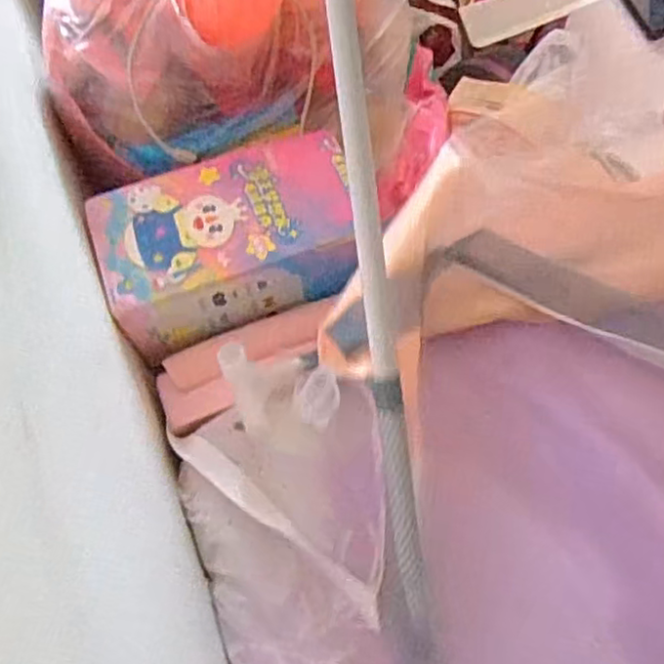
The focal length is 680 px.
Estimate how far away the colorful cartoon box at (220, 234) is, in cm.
57.0
